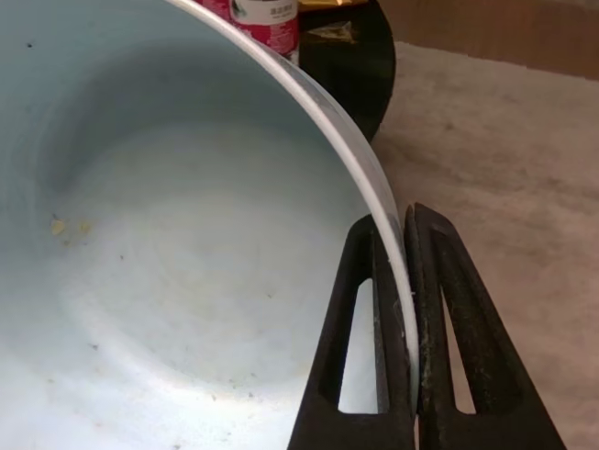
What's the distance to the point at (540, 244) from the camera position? 1.060 metres
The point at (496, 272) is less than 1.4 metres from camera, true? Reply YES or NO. YES
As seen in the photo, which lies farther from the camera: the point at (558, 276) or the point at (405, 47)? The point at (405, 47)
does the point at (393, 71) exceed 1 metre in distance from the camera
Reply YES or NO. NO
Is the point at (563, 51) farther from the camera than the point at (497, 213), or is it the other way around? The point at (563, 51)
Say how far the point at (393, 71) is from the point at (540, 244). 0.538 metres
